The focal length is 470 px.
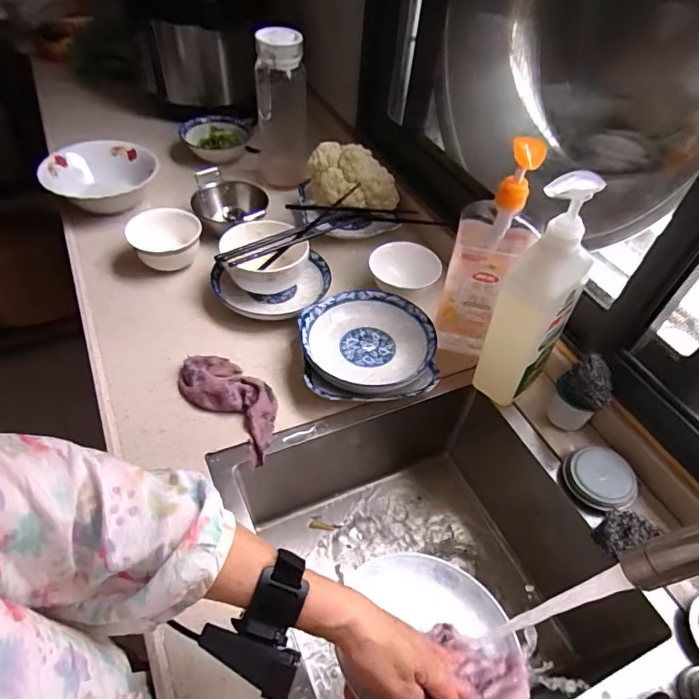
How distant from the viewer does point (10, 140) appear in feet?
4.04

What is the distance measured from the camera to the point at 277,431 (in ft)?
1.95

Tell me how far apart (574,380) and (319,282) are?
405 mm

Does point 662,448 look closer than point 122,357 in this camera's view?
Yes

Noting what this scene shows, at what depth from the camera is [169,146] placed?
1087 millimetres

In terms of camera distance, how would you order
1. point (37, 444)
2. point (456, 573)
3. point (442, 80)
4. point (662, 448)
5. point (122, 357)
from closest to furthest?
point (37, 444)
point (456, 573)
point (662, 448)
point (122, 357)
point (442, 80)

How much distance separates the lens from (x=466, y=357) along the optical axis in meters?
0.70

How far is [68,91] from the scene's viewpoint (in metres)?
1.20

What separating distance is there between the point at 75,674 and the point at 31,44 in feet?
4.89

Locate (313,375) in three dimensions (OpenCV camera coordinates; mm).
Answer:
(-47, 39, 605)

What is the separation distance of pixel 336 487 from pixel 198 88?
92.6 centimetres

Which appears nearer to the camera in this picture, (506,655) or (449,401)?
(506,655)

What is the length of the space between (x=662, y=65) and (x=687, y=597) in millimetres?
1211

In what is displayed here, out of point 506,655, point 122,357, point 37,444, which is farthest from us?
point 122,357

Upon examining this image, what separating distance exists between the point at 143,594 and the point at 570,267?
0.48m

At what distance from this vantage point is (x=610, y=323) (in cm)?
59.2

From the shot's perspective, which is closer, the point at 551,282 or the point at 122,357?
the point at 551,282

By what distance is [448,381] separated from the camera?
0.67 meters

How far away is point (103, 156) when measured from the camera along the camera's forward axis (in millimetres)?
935

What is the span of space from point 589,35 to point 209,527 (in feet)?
4.21

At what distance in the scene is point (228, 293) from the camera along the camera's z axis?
736mm

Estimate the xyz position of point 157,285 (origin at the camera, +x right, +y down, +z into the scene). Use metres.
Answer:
(-0.307, -0.094, 0.766)

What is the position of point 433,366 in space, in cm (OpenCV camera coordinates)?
(11.2, 2.9, 63.7)
